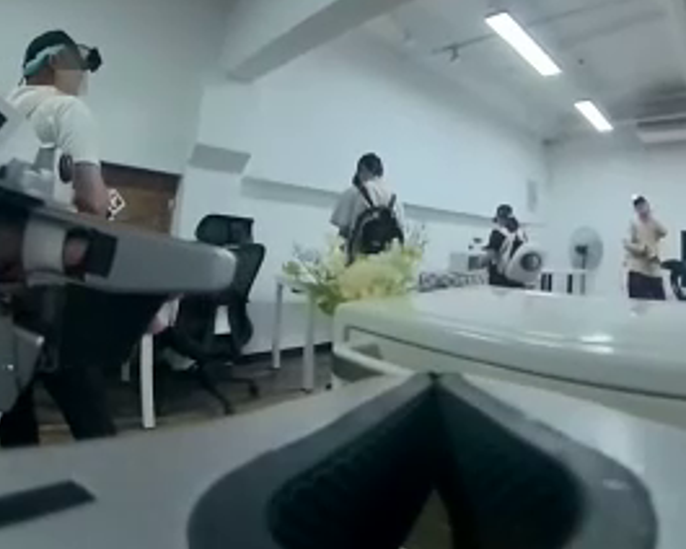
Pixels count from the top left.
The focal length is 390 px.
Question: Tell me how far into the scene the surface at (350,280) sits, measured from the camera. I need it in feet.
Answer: 1.5

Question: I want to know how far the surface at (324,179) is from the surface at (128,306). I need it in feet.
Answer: 10.7

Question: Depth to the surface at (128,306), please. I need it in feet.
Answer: 0.7

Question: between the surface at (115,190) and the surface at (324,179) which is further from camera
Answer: surface at (324,179)

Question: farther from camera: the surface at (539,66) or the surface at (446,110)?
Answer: surface at (446,110)

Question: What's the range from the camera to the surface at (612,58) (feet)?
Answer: 11.0

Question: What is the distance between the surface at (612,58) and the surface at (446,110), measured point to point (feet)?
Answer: 7.1

